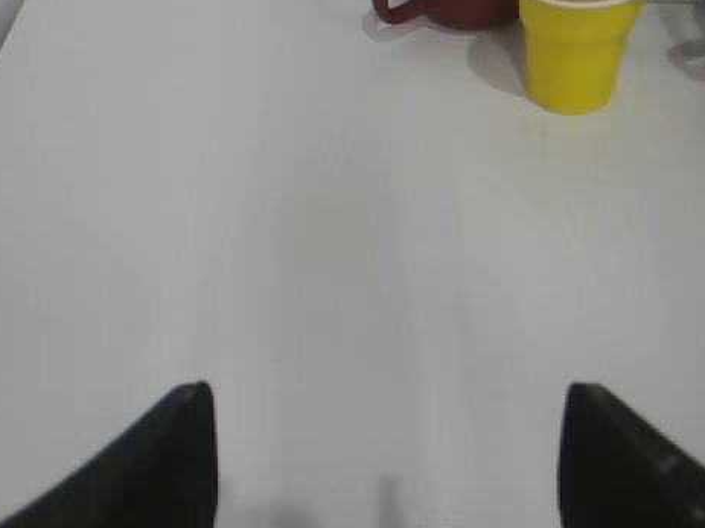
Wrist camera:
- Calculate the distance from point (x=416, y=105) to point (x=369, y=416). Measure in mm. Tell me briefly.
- 202 mm
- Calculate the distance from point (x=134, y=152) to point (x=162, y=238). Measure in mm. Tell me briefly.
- 76 mm
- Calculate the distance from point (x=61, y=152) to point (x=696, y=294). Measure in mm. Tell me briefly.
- 358 mm
